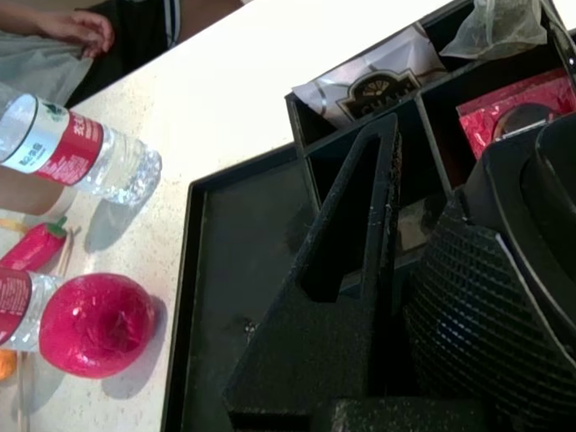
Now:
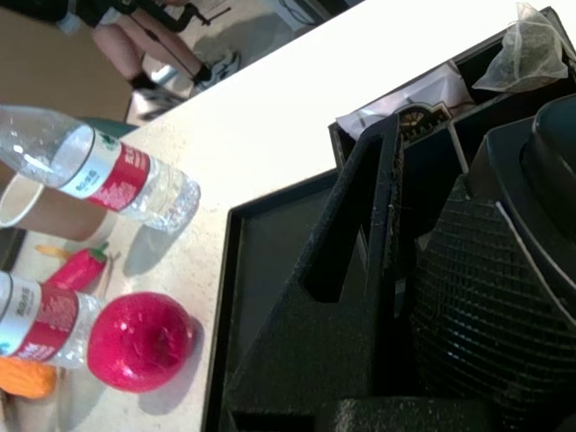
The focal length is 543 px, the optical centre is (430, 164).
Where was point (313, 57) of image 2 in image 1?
[279, 15]
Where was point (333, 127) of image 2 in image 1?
[290, 97]
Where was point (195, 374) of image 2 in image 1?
[158, 357]
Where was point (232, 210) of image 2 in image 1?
[193, 184]
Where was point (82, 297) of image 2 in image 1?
[36, 277]
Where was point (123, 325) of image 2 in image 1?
[76, 310]
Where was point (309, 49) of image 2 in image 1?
[274, 8]
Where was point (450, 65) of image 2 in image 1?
[417, 28]
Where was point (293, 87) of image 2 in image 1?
[257, 48]
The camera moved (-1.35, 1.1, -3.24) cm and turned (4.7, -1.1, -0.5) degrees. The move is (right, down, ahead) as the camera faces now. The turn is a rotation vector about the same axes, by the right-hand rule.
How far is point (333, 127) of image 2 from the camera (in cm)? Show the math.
Match in image 1: (290, 97)
Lens distortion: small
With the camera's turn undone = (290, 97) rotated by (-4.7, 1.1, 0.5) degrees = (302, 141)
Parallax in x = 302 - 333 = -31 px
Pixels from centre = 302 - 430 = -128 px
Depth = (focal length · move right - pixels from centre · move ahead) / parallax = (543 · (-1.35) - (-128) · (-3.24)) / (-31) = (-733.05 - 414.72) / (-31) = -1147.77 / (-31) = 37.0 cm
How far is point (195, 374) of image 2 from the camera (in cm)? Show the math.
Match in image 1: (158, 357)
Lens distortion: small
With the camera's turn undone = (158, 357) rotated by (-4.7, 1.1, 0.5) degrees = (160, 404)
Parallax in x = 160 - 195 = -35 px
Pixels from centre = 160 - 430 = -270 px
Depth = (focal length · move right - pixels from centre · move ahead) / parallax = (543 · (-1.35) - (-270) · (-3.24)) / (-35) = (-733.05 - 874.8) / (-35) = -1607.85 / (-35) = 45.9 cm
